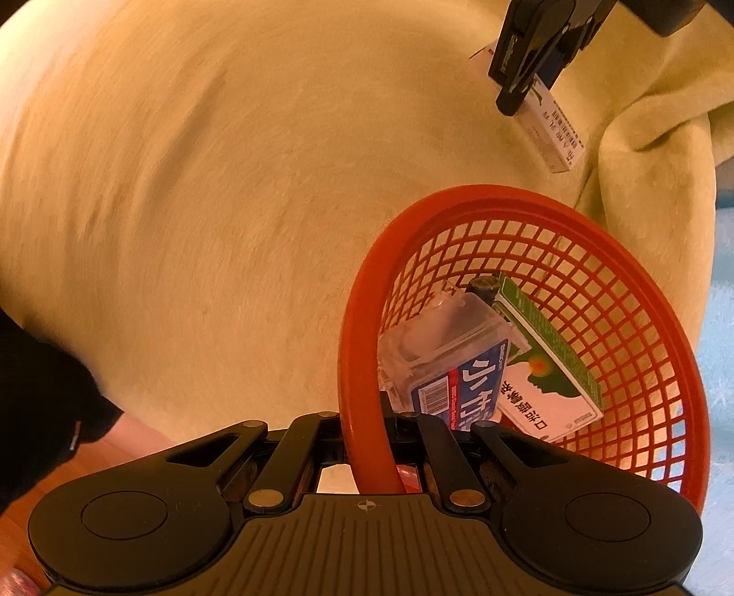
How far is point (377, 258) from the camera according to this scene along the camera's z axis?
0.358ft

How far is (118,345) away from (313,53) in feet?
1.05

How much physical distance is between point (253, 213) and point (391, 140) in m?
0.15

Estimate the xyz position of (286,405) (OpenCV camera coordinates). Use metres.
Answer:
(-0.046, 0.072, 0.264)

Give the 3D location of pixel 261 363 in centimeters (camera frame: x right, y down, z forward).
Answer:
(-6.4, 3.5, 25.2)

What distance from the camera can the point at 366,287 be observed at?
103 millimetres

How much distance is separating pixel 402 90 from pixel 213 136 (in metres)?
0.20

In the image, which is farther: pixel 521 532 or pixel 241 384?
pixel 241 384

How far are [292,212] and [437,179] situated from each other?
5.76 inches

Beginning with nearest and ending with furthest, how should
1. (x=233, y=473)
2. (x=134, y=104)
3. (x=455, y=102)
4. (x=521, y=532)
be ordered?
(x=521, y=532), (x=233, y=473), (x=134, y=104), (x=455, y=102)

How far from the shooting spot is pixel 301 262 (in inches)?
10.14

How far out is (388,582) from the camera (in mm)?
34

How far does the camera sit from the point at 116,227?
0.20 m

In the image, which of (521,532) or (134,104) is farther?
(134,104)

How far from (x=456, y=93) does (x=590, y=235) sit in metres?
0.25

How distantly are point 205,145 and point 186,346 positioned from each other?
161 mm

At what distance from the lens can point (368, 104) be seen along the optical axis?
0.27 metres

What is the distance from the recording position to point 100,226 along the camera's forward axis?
0.647ft

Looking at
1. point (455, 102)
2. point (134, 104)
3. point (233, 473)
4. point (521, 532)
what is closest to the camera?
point (521, 532)

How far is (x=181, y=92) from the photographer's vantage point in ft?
0.66

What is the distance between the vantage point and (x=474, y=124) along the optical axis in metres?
0.28

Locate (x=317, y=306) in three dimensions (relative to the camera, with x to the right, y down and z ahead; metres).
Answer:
(-0.019, -0.011, 0.266)
